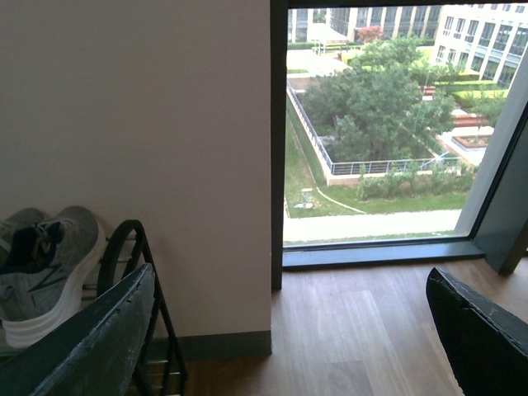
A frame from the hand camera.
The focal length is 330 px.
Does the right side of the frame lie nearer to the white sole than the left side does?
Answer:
no
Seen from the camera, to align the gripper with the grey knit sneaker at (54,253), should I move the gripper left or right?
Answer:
left
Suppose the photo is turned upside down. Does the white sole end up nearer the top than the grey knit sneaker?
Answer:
yes
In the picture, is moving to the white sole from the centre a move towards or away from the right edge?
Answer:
away from
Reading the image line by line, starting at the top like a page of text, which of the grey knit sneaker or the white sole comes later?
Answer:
the white sole
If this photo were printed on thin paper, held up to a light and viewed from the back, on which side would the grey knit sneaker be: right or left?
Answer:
right
